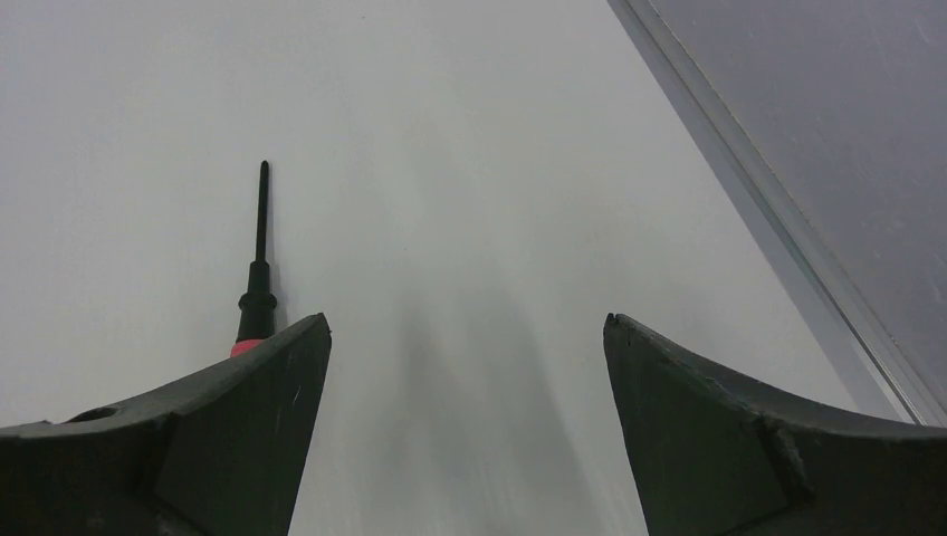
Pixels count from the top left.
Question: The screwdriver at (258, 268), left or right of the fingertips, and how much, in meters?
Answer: left 0.097

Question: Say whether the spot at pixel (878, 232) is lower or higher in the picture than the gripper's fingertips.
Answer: higher

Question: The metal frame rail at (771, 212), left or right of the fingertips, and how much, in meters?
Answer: right 0.182

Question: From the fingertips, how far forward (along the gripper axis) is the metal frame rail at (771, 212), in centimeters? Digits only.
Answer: 12.8

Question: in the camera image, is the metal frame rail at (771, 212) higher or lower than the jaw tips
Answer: higher

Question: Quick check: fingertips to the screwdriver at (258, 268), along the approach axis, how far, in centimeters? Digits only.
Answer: 6.1

